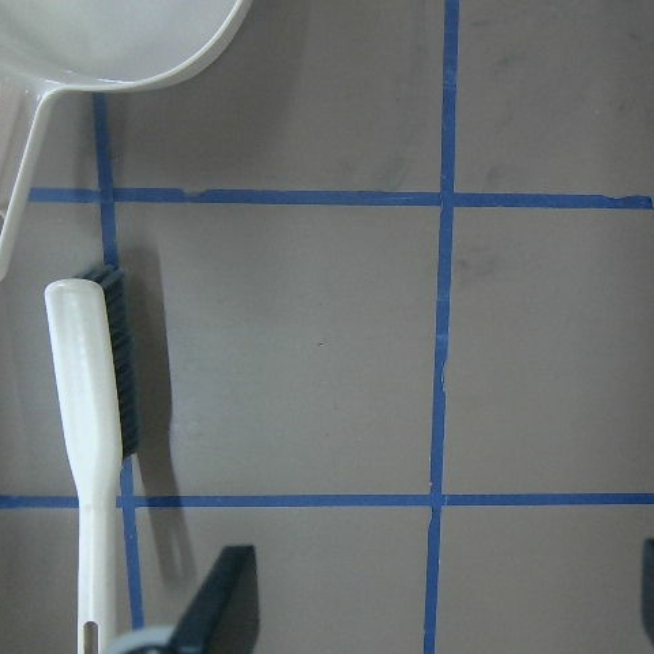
Input: How far should you strafe to line up with the brush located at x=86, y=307?
Output: left by 8.6 in
Input: What is the projected distance from the fingertips to the brush along the approach direction?
Output: roughly 10.2 in
Input: For the brush, give the up-or-down offset from the gripper's boresight in the wrist image.
Output: up by 1.9 in
